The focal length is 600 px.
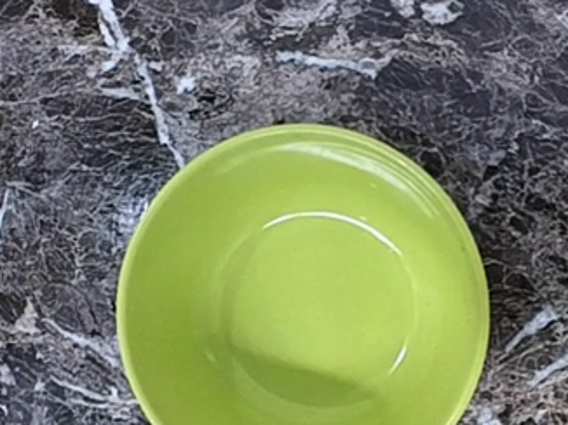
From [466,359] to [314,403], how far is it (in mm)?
64

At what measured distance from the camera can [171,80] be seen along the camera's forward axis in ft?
0.822

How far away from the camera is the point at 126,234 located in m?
0.245

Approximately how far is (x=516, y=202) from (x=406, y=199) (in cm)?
5.8

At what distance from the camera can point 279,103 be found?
237 millimetres

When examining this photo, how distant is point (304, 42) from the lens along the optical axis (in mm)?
239

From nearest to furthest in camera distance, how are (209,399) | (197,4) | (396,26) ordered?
1. (209,399)
2. (396,26)
3. (197,4)

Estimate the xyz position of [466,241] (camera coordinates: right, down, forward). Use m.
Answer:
(0.051, 0.008, 0.161)

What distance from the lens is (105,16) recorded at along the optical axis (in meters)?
0.266

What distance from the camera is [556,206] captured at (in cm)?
20.5

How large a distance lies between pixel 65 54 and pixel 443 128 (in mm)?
178

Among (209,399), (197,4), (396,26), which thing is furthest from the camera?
(197,4)

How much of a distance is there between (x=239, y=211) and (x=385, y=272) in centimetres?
5.4

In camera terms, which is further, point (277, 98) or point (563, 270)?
point (277, 98)

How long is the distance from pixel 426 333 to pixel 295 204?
62mm

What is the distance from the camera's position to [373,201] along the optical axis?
0.192 metres

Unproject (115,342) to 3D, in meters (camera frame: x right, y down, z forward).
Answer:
(-0.071, 0.053, 0.238)

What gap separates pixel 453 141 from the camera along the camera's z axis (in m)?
0.218

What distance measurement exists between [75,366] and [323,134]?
14.9 cm

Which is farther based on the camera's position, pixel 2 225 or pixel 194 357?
pixel 2 225

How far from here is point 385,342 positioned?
0.658 ft

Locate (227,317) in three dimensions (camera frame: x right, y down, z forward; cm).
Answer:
(-2.1, 3.8, 21.2)

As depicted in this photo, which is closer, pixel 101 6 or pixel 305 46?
pixel 305 46
